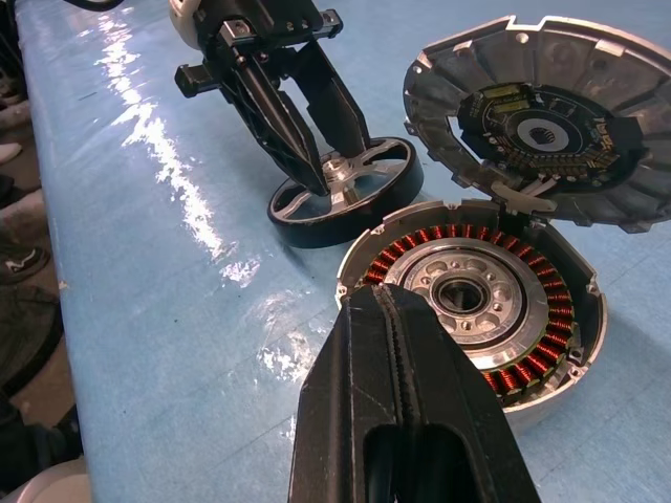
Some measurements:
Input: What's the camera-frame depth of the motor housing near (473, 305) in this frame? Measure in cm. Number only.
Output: 16.6
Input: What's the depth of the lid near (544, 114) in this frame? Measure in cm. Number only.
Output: 12.4
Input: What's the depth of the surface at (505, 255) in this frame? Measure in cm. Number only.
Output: 17.2
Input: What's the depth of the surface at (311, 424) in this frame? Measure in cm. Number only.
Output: 6.2
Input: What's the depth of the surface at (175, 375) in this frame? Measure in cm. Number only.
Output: 19.5
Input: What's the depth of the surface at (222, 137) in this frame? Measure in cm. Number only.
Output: 32.4
